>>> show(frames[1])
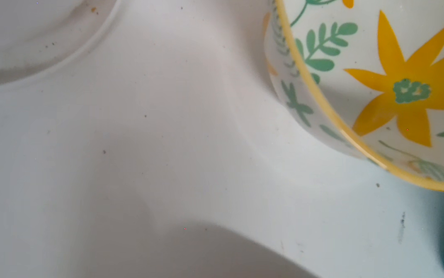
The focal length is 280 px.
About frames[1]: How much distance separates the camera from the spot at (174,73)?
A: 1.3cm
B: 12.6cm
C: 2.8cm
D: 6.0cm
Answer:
B
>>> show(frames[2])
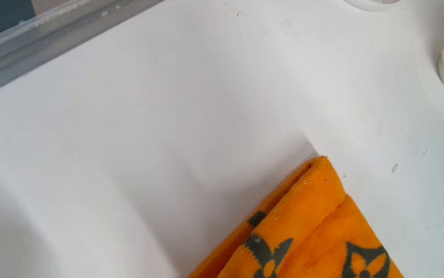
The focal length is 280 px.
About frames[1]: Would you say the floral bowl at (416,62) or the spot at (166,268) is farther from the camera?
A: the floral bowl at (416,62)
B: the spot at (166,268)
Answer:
A
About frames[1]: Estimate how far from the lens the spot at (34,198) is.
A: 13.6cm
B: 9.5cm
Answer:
B
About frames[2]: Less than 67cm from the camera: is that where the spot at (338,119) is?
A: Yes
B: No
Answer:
A
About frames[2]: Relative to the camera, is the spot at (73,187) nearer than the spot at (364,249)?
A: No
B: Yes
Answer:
B
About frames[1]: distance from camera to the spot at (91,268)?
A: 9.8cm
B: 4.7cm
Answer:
A
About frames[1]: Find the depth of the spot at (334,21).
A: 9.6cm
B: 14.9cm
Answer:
B
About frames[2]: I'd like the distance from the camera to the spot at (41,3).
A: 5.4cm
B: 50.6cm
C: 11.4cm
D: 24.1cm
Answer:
D
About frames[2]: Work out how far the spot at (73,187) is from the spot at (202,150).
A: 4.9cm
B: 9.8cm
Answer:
B
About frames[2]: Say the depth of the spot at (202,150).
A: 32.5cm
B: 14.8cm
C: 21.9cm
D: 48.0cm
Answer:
C
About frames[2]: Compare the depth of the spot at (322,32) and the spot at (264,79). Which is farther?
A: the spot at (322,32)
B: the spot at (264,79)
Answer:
A
